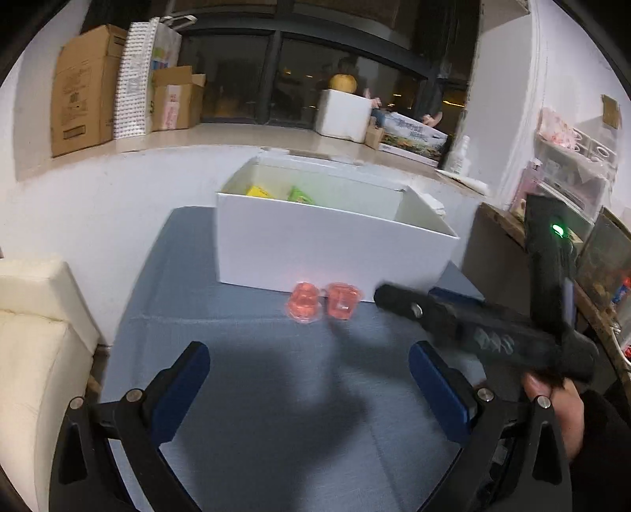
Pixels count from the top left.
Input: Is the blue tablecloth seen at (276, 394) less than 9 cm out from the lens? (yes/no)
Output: No
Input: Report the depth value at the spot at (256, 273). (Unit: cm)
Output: 28.5 cm
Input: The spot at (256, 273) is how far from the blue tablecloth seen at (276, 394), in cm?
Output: 14.4 cm
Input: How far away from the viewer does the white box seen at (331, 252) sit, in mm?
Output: 266 mm
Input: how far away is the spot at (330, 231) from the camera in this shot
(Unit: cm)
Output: 24.9 cm
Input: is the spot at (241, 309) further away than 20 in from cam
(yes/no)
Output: No
